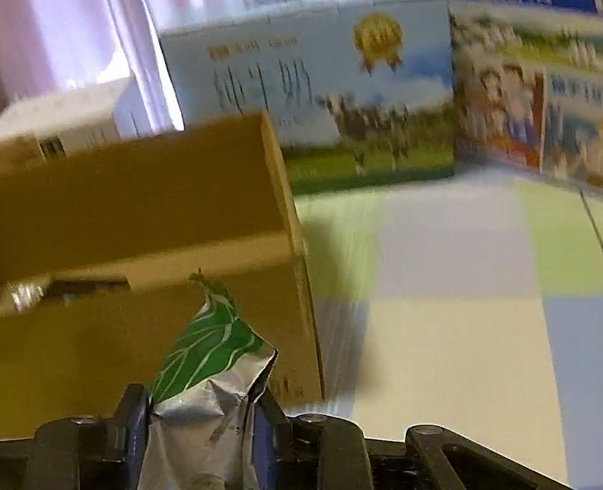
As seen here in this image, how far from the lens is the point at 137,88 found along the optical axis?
586 mm

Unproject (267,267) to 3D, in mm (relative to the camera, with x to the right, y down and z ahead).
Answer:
(-18, 12, 271)

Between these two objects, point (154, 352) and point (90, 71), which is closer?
point (154, 352)

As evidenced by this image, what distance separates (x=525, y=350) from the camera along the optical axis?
358 millimetres

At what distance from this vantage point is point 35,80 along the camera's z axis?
1473 mm

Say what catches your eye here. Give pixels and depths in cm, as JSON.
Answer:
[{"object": "foil pouch", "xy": [200, 416], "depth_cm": 11.9}]

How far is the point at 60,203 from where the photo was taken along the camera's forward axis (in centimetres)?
45.4

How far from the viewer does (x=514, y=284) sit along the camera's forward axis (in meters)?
0.41

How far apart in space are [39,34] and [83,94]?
43.02 inches

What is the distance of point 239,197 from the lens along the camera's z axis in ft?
1.58

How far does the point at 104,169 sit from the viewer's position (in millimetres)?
442

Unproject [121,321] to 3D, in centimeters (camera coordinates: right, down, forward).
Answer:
(-9.9, 4.2, 27.6)

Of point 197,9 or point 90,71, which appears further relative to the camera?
point 90,71

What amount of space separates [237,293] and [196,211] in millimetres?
222

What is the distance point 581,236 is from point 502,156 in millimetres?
137

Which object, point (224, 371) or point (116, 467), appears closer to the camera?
point (116, 467)

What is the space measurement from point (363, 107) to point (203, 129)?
160mm

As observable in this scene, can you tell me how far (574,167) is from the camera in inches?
19.44
